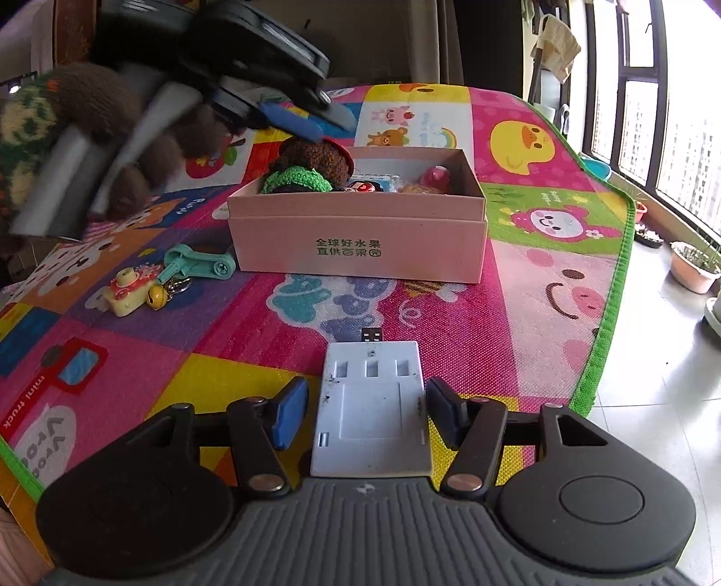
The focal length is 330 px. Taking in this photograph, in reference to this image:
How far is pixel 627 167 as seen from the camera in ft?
6.712

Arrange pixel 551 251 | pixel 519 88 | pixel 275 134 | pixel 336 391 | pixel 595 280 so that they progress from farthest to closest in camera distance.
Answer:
1. pixel 519 88
2. pixel 275 134
3. pixel 551 251
4. pixel 595 280
5. pixel 336 391

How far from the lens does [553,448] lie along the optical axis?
6.3cm

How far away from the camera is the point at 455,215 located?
215 millimetres

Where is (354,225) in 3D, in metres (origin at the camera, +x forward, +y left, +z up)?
(0.231, 0.007, 0.056)

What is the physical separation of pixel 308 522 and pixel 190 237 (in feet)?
1.254

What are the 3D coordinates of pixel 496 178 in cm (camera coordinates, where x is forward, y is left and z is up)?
(45.7, -19.9, 19.1)

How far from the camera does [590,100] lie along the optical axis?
2389mm

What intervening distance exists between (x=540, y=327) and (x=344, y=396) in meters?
0.147

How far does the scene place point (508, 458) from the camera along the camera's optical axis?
128 millimetres

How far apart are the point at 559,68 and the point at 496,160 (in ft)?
3.802

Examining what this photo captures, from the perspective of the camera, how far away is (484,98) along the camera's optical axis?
50.7 cm

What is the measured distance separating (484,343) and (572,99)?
12.721 feet

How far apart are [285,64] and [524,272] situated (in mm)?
235

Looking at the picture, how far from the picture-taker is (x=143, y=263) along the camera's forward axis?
31.0 cm

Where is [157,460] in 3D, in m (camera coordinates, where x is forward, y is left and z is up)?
(0.056, 0.044, -0.033)

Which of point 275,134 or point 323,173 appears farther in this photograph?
point 275,134

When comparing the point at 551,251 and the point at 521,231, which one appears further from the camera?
the point at 521,231

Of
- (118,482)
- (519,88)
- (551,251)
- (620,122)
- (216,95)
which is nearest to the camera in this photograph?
(118,482)

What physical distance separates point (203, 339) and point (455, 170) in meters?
0.313

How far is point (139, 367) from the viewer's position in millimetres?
186

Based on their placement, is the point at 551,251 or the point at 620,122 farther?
the point at 620,122

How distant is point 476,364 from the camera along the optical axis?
0.180 m
